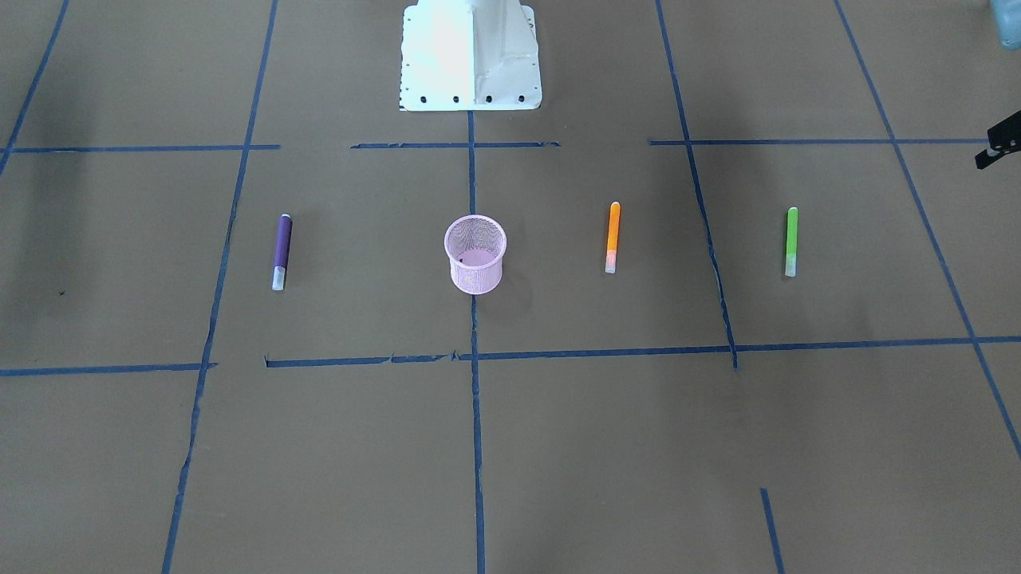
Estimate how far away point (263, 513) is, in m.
0.73
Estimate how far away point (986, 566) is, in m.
0.75
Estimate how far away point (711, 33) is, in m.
1.13
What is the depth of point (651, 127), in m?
1.03
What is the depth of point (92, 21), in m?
1.07
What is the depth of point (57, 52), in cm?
104.0
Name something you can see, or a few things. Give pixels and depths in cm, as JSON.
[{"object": "orange highlighter pen", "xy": [613, 237], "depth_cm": 92.1}, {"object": "purple highlighter pen", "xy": [285, 229], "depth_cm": 90.1}]
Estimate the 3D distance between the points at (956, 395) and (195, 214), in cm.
124.7
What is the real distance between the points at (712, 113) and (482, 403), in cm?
71.0
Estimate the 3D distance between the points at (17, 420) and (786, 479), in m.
1.08
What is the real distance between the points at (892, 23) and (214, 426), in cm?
151.3
